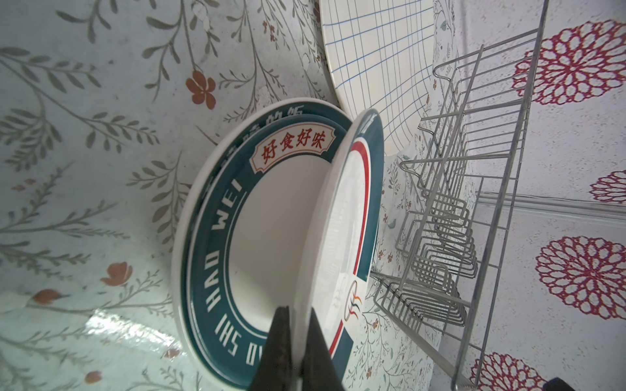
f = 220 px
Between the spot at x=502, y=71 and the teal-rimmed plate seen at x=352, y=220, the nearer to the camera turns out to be the teal-rimmed plate seen at x=352, y=220.
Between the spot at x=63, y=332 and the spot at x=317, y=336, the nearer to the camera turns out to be the spot at x=317, y=336.
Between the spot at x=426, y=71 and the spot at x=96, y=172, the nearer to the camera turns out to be the spot at x=96, y=172.
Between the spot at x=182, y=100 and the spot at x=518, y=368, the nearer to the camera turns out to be the spot at x=182, y=100.
